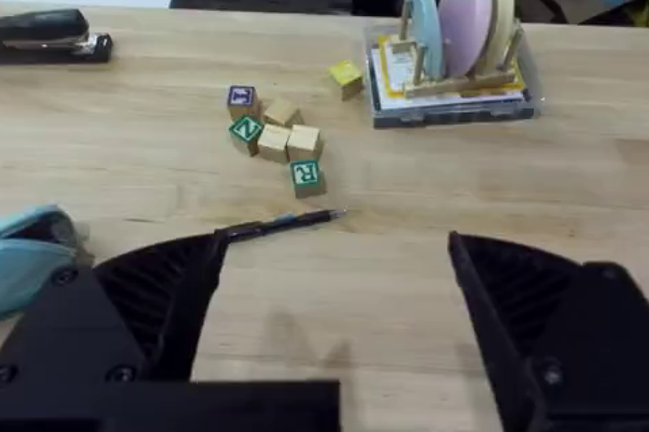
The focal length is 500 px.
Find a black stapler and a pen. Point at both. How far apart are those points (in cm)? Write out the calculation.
Black stapler: at (44, 37), depth ≈ 60.2 cm
Pen: at (251, 230), depth ≈ 51.7 cm
Gap in the image plane ≈ 35.2 cm
Depth gap = 60.2 - 51.7 = 8.5 cm
Distance = √(gap in the image plane² + depth gap²) = √(35.2² + 8.5²) = 36.2 cm
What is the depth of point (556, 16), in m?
1.525
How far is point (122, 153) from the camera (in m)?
0.571
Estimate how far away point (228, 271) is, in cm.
50.5
